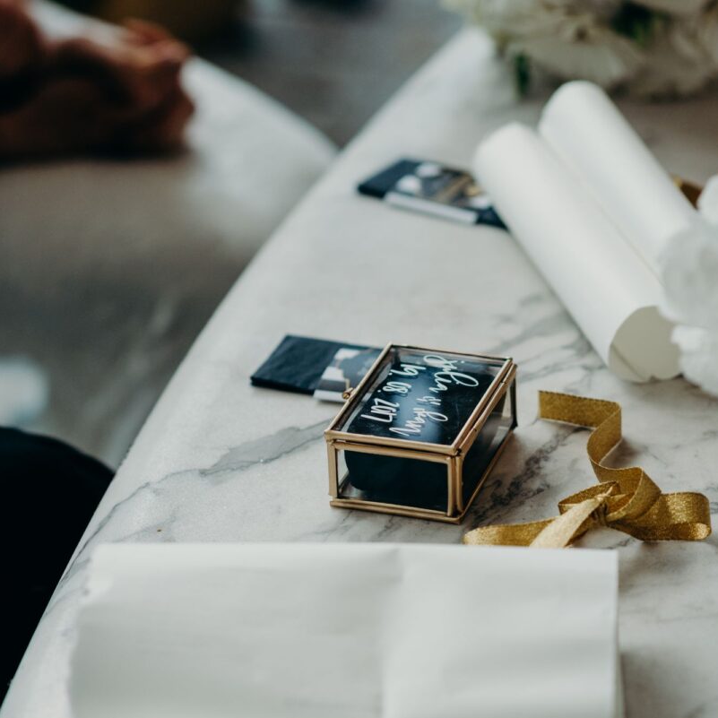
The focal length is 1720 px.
grip width for the glass ring box @ [421, 432]:
7.8 centimetres
depth reading for the gold metal box frame:
77.6 centimetres
